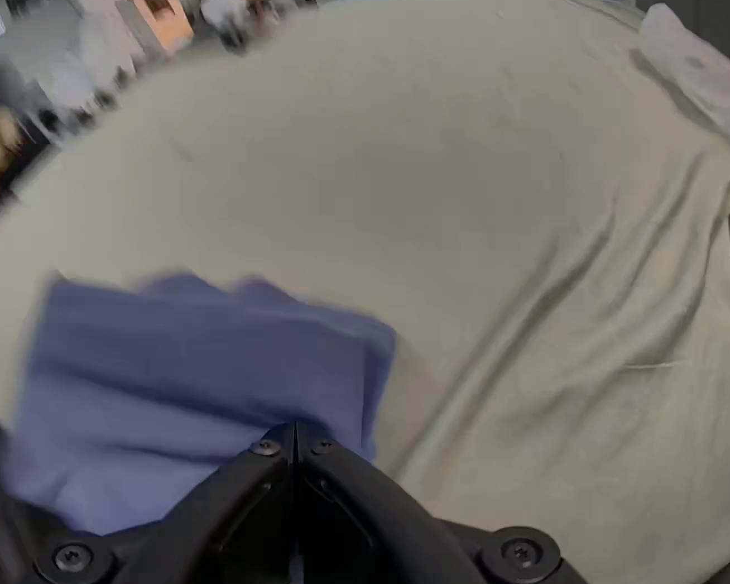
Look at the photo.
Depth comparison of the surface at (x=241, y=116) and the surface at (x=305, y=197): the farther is the surface at (x=241, y=116).
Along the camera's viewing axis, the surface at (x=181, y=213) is 219 mm out.
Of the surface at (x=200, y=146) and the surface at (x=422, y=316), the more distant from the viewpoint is the surface at (x=200, y=146).
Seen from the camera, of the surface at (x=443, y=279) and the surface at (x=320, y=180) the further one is the surface at (x=320, y=180).
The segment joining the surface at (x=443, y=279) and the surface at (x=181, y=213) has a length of 203 mm.
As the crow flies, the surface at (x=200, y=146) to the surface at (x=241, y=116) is 55 mm.
